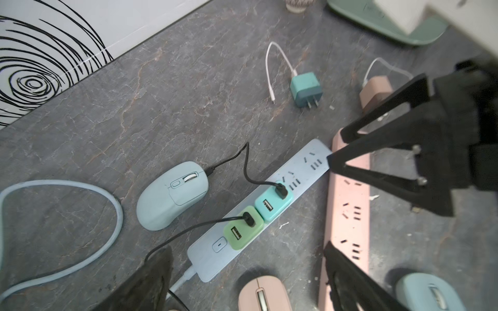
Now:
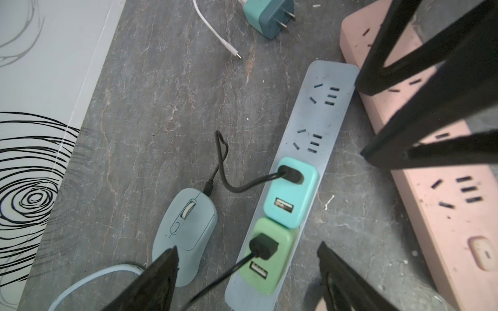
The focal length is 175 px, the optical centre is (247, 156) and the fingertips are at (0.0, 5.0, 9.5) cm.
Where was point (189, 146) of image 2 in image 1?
[208, 134]
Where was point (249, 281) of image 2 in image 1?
[226, 236]
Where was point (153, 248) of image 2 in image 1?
[146, 189]
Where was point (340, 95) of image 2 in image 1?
[320, 167]
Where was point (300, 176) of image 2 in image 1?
[286, 194]
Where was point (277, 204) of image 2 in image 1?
[264, 202]
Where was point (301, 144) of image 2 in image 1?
[286, 180]
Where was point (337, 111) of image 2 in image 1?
[314, 174]
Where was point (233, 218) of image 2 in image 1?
[215, 201]
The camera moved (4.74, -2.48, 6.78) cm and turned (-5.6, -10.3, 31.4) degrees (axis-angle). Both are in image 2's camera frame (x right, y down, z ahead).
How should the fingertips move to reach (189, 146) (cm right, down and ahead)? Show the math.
Match in image 1: (208, 134)
Lens distortion: small
Without the rotation = (208, 134) rotated by (5.6, 10.3, -31.4) degrees = (228, 133)
Disparity in x = 228 - 189 = 39 px
Pixels from centre = 228 - 247 = -19 px
Depth = (focal length * move right - pixels from centre * move ahead) / disparity = (175 * 4.74 - (-19) * 6.78) / 39 = (829.5 - (-128.82)) / 39 = 958.32 / 39 = 24.6 cm
Right of the camera = (x - centre x) * depth / focal length = (189 - 247) * 24.6 / 175 = -8.2 cm
Down from the camera = (y - centre y) * depth / focal length = (146 - 156) * 24.6 / 175 = -1.4 cm
Offset = (right, down, depth) - fingertips = (-8.2, -1.4, 24.6) - (0.0, 5.0, 9.5) = (-8.2, -6.4, 15.1) cm
Would closing now pinch that exact spot? no
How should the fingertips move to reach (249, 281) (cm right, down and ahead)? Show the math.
Match in image 1: (226, 236)
Lens distortion: small
Without the rotation = (226, 236) rotated by (5.6, 10.3, -31.4) degrees = (295, 209)
Disparity in y = 209 - 281 = -72 px
Pixels from centre = 209 - 156 = 53 px
Depth = (focal length * move down - pixels from centre * move ahead) / disparity = (175 * (-2.48) - 53 * 6.78) / (-72) = (-434 - 359.34) / (-72) = -793.34 / (-72) = 11.0 cm
Right of the camera ~ 0.2 cm
Down from the camera ~ 7.3 cm
Offset = (right, down, depth) - fingertips = (0.2, 7.3, 11.0) - (0.0, 5.0, 9.5) = (0.2, 2.3, 1.5) cm
Would closing now pinch that exact spot? no
